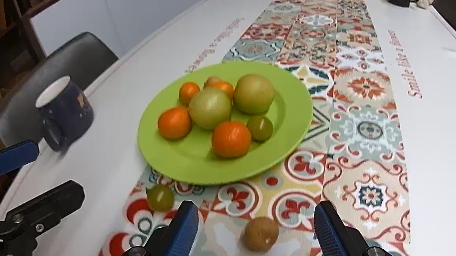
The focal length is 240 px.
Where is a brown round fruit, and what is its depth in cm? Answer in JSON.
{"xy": [262, 230], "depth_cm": 18.0}
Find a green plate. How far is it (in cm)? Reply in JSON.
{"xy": [189, 161], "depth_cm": 25.4}
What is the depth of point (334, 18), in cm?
52.7
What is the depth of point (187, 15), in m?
0.674
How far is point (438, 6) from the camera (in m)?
0.613
